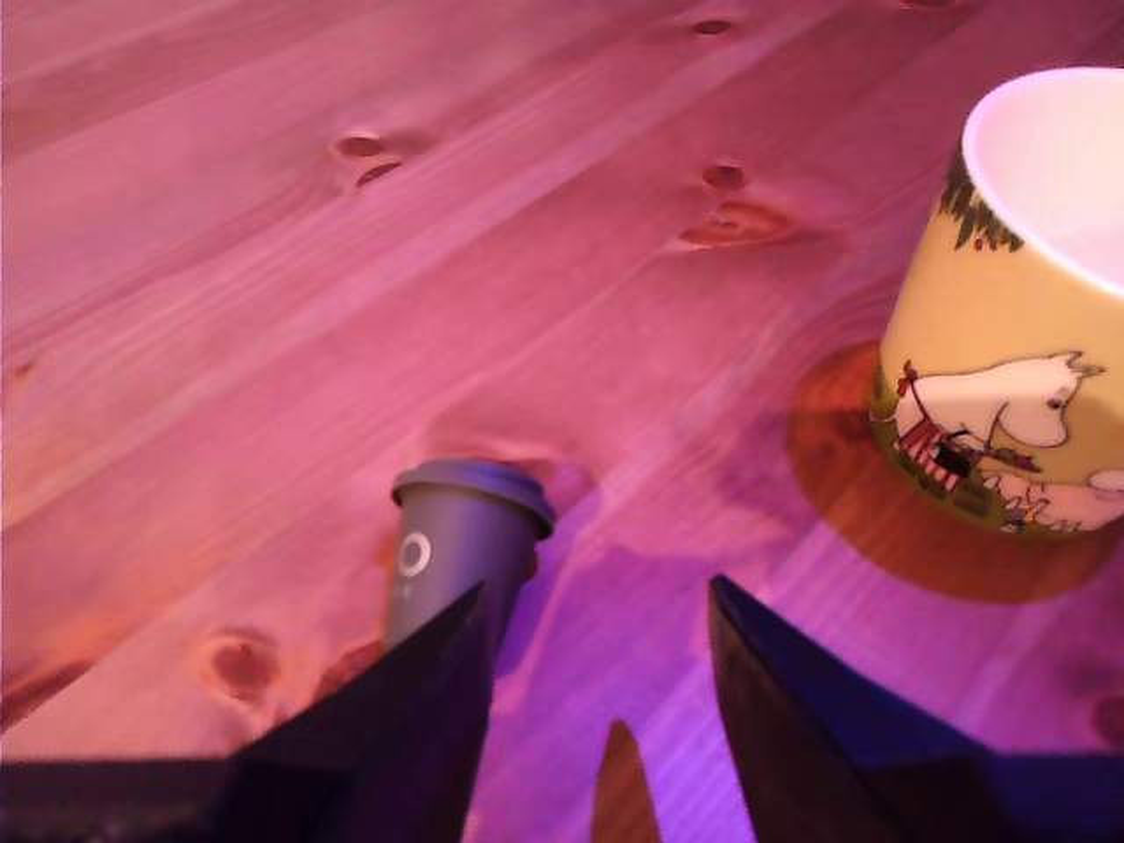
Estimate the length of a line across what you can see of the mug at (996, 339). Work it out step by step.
Physical size ≈ 10.0 cm
Edge pixels: (996, 90), (996, 529)
Apparent size = 529 − 90 = 439 px
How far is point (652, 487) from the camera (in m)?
0.203
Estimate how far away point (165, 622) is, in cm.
17.8
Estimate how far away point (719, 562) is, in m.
0.191
